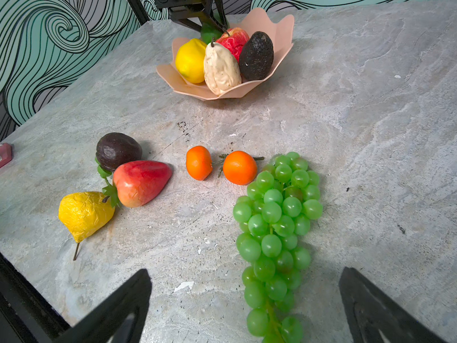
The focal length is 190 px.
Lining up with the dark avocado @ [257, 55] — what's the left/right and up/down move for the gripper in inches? Right by 0.9 inches / up by 3.9 inches.
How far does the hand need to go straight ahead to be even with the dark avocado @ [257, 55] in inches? 10.3 inches.
